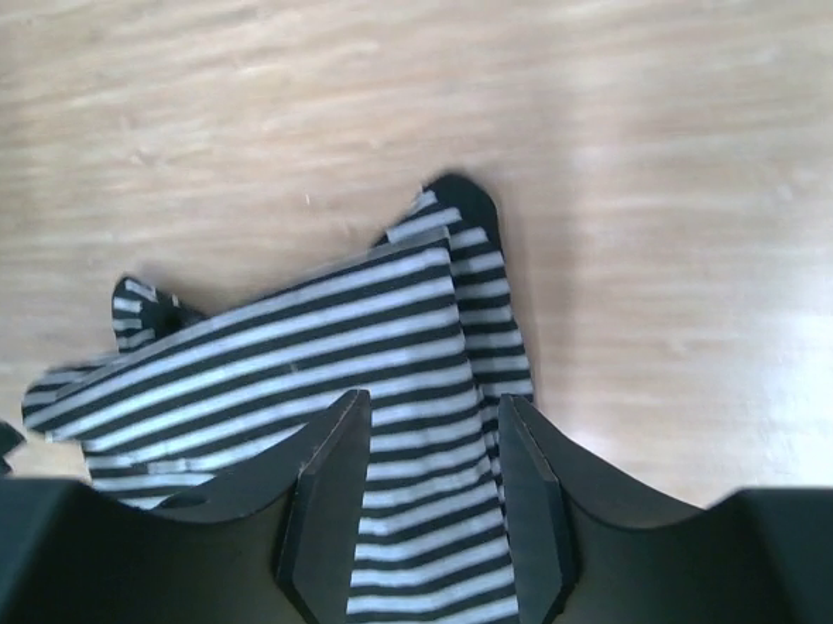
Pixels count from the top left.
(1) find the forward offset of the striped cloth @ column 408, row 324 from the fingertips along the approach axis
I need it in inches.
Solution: 1.5 inches.
